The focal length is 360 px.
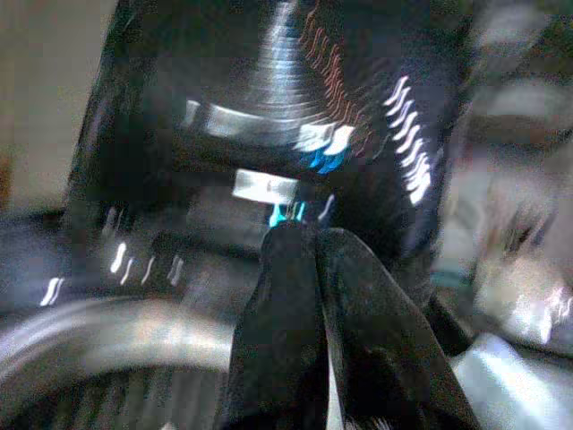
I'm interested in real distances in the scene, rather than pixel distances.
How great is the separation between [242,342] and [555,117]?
1.283 meters

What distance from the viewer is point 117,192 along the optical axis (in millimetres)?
468

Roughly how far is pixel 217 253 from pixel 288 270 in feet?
1.355

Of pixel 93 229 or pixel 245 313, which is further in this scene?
pixel 93 229

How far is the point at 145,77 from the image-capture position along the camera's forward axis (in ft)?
1.425

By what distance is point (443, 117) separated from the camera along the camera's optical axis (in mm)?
415

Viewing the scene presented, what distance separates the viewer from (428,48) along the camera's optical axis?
16.96 inches

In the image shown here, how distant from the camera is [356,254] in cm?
7.8

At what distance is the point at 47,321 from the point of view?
464 millimetres

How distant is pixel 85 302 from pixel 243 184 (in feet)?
0.916

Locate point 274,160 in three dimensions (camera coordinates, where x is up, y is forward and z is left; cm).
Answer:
(5.6, 41.8, 1.4)

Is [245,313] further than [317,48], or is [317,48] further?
[317,48]

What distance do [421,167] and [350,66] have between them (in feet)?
0.462

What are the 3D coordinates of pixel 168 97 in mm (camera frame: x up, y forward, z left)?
(133, 430, 139)

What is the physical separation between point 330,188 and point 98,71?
0.326 m

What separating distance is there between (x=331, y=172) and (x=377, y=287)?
35.4cm

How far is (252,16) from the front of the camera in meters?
0.432

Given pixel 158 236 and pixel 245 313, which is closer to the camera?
pixel 245 313

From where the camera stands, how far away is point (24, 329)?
0.435 m

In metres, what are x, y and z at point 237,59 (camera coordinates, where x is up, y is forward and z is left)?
(0.175, 0.425, 0.057)

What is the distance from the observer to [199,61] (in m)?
0.428
